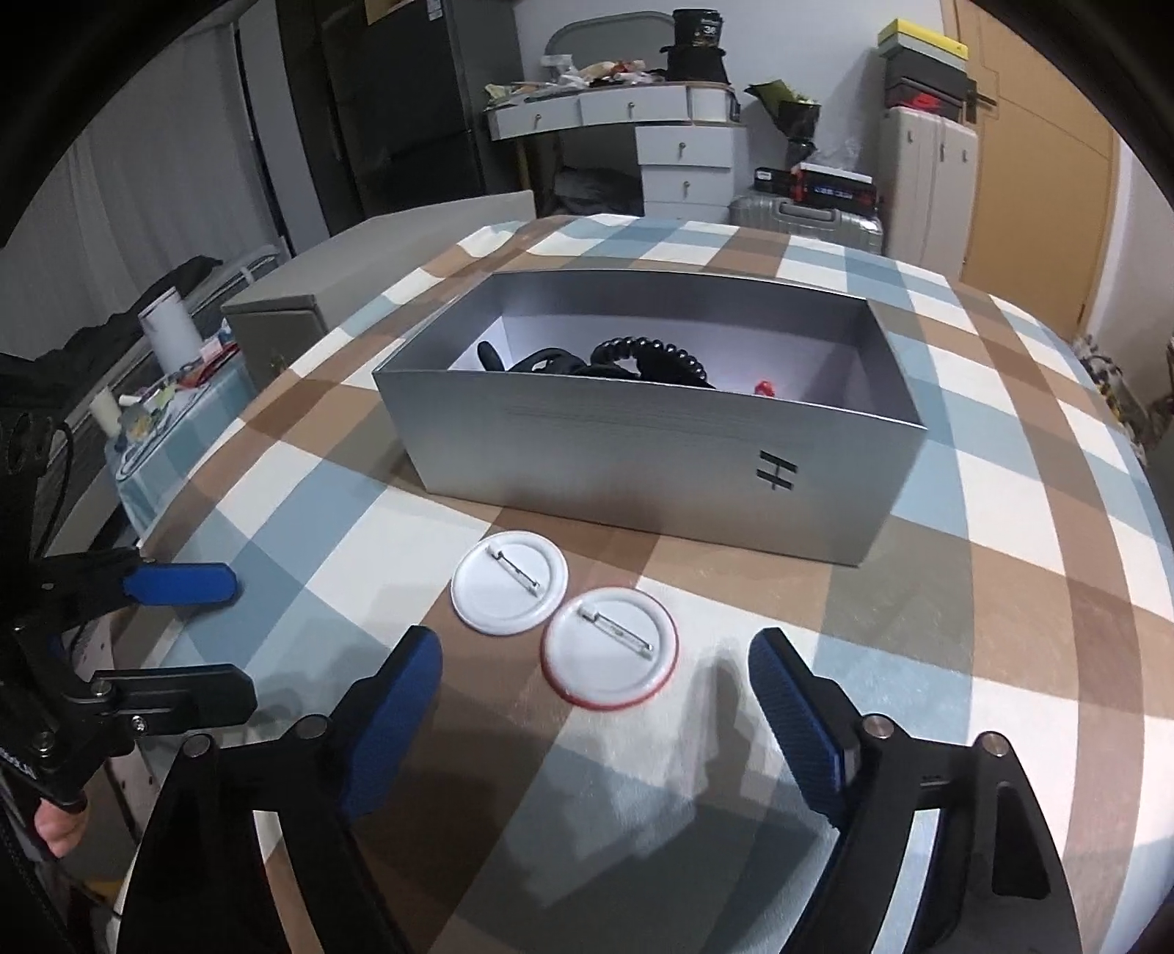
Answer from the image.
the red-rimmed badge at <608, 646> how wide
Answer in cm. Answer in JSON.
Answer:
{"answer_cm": 4.2}
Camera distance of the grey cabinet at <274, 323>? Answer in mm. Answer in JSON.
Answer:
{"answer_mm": 402}
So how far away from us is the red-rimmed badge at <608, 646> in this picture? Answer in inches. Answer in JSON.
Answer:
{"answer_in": 5.3}
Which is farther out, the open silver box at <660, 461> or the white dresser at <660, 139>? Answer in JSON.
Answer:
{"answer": "white dresser"}
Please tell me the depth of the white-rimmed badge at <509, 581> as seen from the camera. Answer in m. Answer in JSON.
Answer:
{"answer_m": 0.154}
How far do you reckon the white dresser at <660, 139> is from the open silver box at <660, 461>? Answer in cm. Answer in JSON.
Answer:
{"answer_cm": 161.4}
